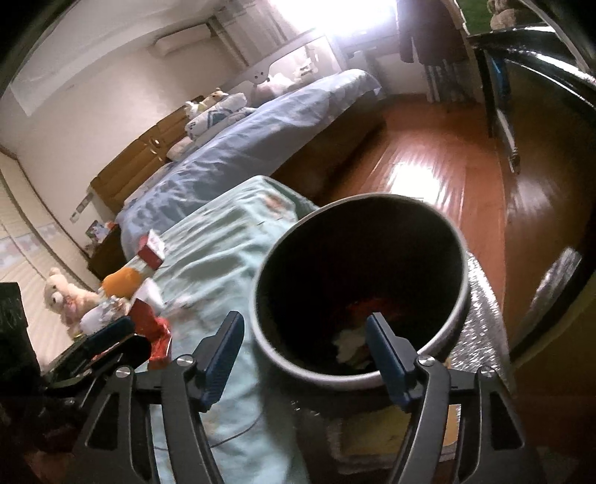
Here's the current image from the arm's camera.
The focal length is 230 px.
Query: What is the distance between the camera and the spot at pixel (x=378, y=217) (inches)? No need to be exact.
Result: 10in
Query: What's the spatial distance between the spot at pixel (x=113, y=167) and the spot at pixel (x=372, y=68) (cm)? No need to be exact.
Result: 287cm
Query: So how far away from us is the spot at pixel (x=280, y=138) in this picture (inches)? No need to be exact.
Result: 32in
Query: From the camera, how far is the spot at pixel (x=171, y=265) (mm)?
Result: 332mm
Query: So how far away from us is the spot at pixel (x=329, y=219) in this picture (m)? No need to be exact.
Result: 0.27m
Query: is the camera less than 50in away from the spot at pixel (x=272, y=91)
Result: No
